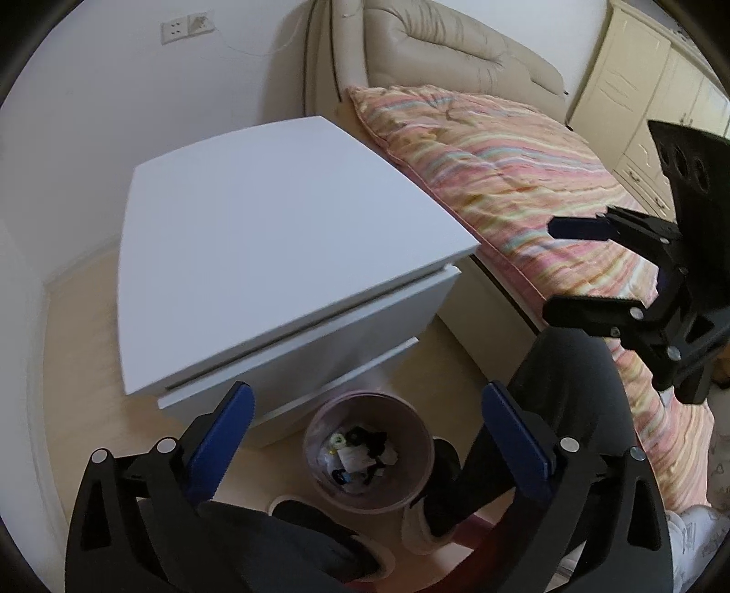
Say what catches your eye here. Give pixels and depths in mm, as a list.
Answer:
- striped quilt [524,192]: 499 mm
- white nightstand [283,255]: 226 mm
- small pink waste bin [368,456]: 520 mm

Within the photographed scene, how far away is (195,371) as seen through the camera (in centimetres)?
17.2

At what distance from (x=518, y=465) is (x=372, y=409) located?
0.457m

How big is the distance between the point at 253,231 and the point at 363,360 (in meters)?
0.223

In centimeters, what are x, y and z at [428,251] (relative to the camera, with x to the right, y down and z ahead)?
(5.6, -5.3, 25.6)

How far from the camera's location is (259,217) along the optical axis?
249mm

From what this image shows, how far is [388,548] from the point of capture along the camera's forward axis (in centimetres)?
42.9

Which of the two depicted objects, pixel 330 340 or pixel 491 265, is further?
pixel 491 265

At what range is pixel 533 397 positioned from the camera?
28.5 centimetres

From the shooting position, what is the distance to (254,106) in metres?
0.728

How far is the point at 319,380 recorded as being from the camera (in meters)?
0.340

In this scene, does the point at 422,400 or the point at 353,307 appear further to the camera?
the point at 422,400

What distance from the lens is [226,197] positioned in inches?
10.27

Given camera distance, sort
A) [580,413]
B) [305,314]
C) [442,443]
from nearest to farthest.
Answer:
[305,314], [580,413], [442,443]

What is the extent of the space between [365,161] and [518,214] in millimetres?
307

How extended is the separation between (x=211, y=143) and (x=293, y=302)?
347 mm

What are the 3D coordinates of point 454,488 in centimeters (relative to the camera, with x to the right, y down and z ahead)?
(14.0, 29.3, 37.4)

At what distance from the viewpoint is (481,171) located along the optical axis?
495 mm
